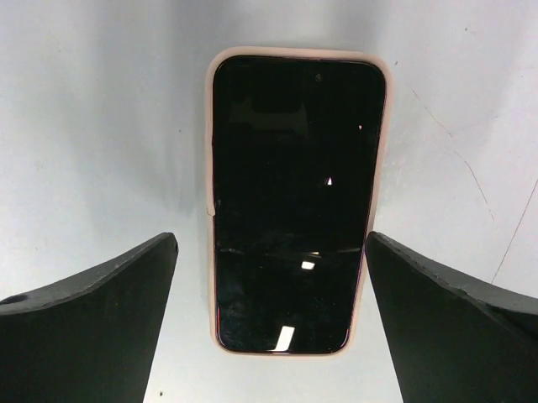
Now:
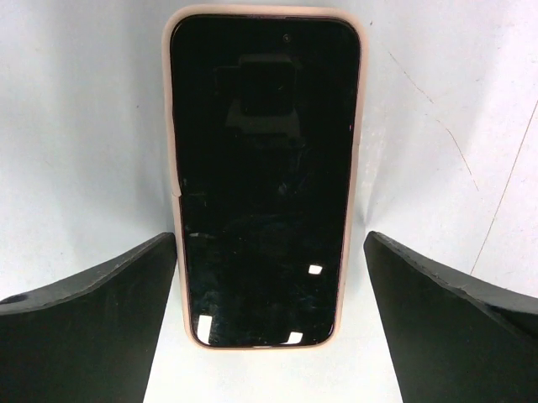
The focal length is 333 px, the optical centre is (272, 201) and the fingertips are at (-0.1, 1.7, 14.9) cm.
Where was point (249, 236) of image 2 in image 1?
[275, 253]
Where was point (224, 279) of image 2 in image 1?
[249, 290]
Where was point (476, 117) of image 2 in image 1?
[493, 151]
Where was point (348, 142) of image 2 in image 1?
[371, 169]
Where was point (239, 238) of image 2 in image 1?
[265, 254]
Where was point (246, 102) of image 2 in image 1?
[277, 132]
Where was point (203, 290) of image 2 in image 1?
[230, 299]
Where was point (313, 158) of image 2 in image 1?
[336, 184]
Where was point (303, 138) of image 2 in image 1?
[328, 166]
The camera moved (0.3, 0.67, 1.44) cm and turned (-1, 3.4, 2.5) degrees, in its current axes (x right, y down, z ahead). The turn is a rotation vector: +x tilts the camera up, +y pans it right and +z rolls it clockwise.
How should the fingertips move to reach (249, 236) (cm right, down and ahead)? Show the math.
Match in image 1: (275, 253)
Lens distortion: small
Without the rotation = (275, 253) rotated by (1, -3.4, -2.5) degrees = (257, 247)
Shift in y = 247 - 236 = 11 px
Pixels from centre = 247 - 201 = 46 px
Depth = (focal length · move down - pixels from centre · move ahead) / shift = (333 · 0.67 - 46 · 1.44) / 11 = (223.11 - 66.24) / 11 = 156.87 / 11 = 14.3 cm
Right of the camera = (x - centre x) · depth / focal length = (249 - 272) · 14.3 / 333 = -1.0 cm
Down from the camera = (y - centre y) · depth / focal length = (236 - 201) · 14.3 / 333 = 1.5 cm
From the fingertips = (right, down, depth) - fingertips = (-1.0, 1.5, 14.3) - (-0.1, 1.7, 14.9) = (-0.9, -0.2, -0.6) cm
Between the fingers? yes
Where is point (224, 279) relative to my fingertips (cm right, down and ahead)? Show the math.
Match in image 1: (249, 290)
Lens distortion: small
Without the rotation = (249, 290) rotated by (1, -3.4, -2.5) degrees = (233, 286)
Shift in x = 233 - 224 = 9 px, too small to triangulate
Depth ≈ 15.5 cm
Right of the camera = (x - centre x) · depth / focal length = (224 - 272) · 15.5 / 333 = -2.2 cm
Down from the camera = (y - centre y) · depth / focal length = (279 - 201) · 15.5 / 333 = 3.6 cm
From the fingertips = (right, down, depth) - fingertips = (-2.2, 3.6, 15.5) - (-0.1, 1.7, 14.9) = (-2.1, 1.9, 0.6) cm
Between the fingers? maybe
